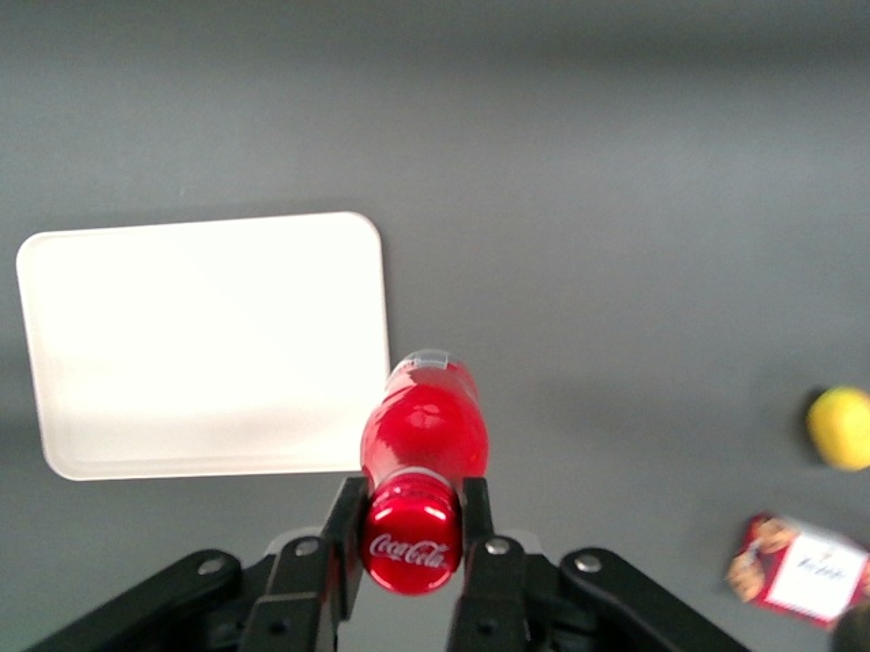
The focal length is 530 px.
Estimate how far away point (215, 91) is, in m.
0.50
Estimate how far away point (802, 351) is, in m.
0.52
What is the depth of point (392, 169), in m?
0.51
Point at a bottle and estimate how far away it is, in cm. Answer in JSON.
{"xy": [424, 435], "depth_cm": 18.0}
